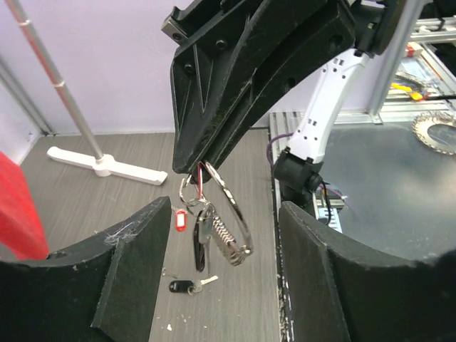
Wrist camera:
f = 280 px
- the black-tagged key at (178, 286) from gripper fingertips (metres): 0.43
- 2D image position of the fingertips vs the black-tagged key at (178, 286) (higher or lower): higher
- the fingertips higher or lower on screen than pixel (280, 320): higher
